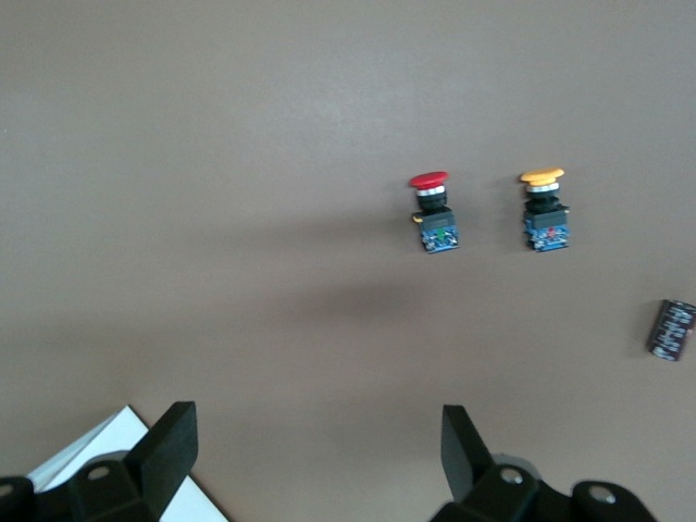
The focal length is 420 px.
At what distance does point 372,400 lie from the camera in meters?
0.50

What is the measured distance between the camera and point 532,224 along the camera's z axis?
1.397 ft

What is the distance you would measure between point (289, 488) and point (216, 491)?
0.10 m

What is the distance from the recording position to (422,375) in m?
0.49

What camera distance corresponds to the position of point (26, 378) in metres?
0.51

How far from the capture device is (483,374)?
0.49 m

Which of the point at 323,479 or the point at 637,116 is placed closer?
the point at 637,116

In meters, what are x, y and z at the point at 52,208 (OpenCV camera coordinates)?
(-0.328, -0.060, 0.458)

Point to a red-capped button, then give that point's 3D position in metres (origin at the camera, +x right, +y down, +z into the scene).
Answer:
(434, 210), at (0.084, -0.053, 0.424)

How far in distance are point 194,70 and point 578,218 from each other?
0.42m

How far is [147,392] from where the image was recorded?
1.673 ft

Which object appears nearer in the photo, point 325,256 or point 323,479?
point 325,256

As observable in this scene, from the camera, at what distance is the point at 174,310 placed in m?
0.48

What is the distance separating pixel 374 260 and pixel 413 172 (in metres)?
0.10

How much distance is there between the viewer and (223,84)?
422mm

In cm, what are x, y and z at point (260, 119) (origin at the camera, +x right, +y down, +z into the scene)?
(-9.2, -14.7, 42.9)

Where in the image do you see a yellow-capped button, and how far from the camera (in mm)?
(543,207), 418 mm

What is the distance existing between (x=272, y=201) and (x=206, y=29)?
178 mm

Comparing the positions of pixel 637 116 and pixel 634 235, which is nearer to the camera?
pixel 637 116
